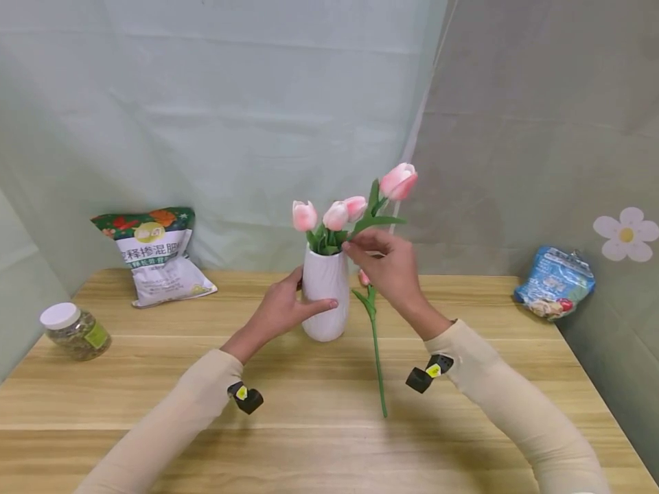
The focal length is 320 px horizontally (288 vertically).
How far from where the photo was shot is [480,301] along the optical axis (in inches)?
27.91

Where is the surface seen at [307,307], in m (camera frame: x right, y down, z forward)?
(-0.033, 0.101, 0.489)

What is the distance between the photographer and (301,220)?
41.7 centimetres

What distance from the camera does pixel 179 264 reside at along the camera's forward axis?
67.4cm

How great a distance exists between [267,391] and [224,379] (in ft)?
0.510

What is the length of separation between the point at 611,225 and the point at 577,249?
82 mm

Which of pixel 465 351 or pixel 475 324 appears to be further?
pixel 475 324

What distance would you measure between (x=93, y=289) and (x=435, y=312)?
2.318ft

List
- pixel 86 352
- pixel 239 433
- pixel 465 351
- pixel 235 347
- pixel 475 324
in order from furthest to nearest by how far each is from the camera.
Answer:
1. pixel 475 324
2. pixel 86 352
3. pixel 239 433
4. pixel 235 347
5. pixel 465 351

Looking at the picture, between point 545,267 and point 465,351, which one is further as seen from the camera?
point 545,267

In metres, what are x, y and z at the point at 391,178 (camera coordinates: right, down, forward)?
(0.066, -0.080, 0.338)

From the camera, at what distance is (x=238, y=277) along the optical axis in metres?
0.744

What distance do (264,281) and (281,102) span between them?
0.412 meters

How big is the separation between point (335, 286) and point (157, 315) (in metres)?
0.395

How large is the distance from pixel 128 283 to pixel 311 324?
17.03 inches

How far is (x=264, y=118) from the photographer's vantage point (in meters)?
0.520

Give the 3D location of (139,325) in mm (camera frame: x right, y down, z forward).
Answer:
(-365, 168, 639)

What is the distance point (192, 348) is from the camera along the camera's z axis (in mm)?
600

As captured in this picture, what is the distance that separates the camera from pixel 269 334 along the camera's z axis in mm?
457

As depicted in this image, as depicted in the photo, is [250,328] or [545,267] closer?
[250,328]

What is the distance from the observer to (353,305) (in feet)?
2.263

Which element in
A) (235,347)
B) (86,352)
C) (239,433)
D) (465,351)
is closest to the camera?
(465,351)

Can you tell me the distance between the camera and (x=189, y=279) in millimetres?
674
